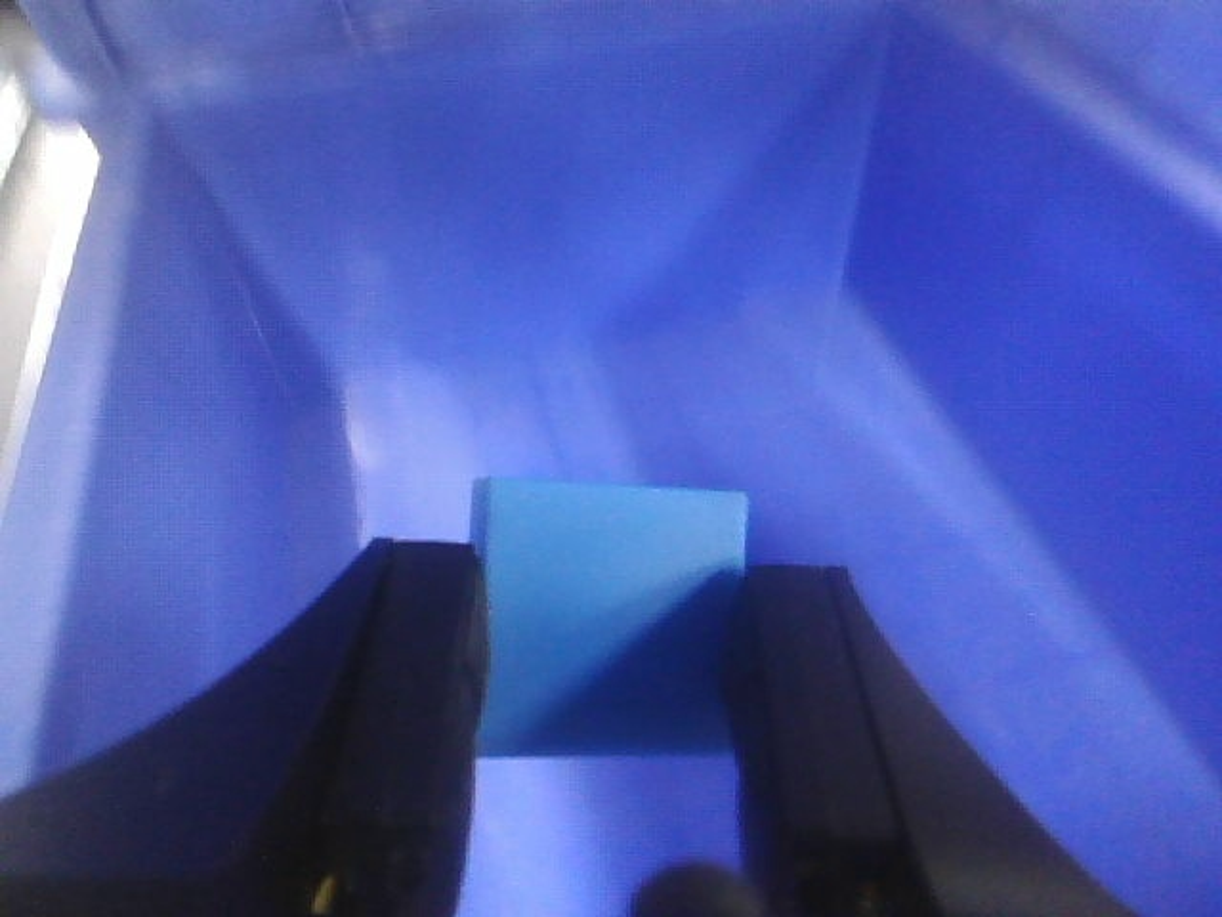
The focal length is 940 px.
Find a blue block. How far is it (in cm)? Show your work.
Position in the image: (613, 581)
Opposite edges: (610, 488), (610, 751)
Span in the image = 751 - 488 = 263 px
Real span ~ 3.4 cm
Depth = focal length * real span / span in the image = 940 * 3.4 / 263 = 12.2 cm
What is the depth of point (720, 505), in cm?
11.6
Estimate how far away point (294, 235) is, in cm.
40.5
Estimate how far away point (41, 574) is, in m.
0.21
